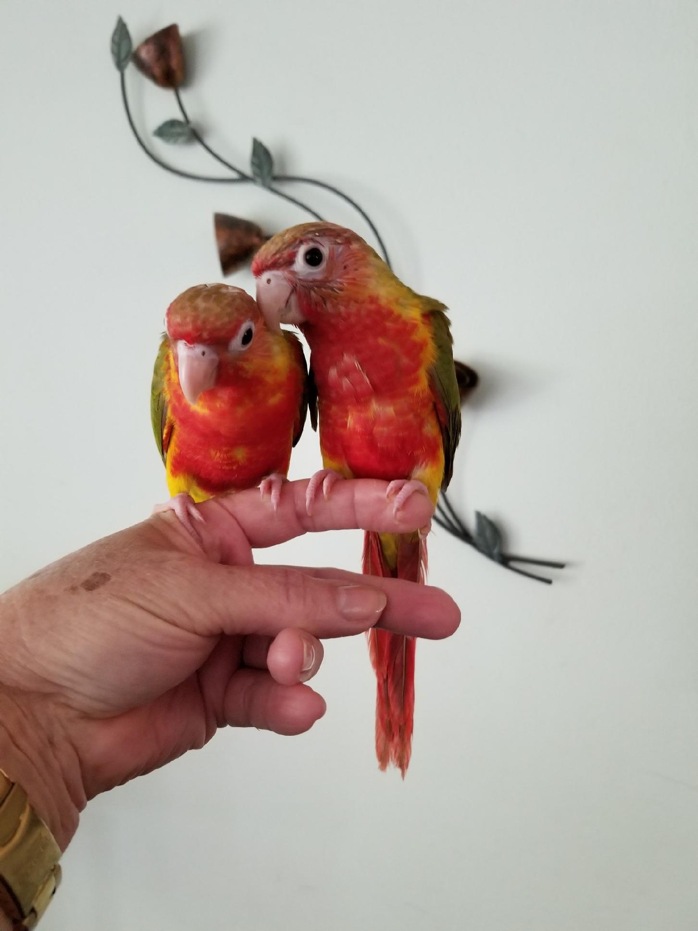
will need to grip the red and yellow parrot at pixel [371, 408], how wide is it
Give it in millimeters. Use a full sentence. The real width of the red and yellow parrot at pixel [371, 408] is roughly 53 mm.
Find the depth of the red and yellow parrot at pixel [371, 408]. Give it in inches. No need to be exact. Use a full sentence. Seen from the camera, the red and yellow parrot at pixel [371, 408] lies at a depth of 10 in.
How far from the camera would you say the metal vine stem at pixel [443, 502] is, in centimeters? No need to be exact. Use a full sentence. Looking through the camera, the metal vine stem at pixel [443, 502] is about 42 cm away.
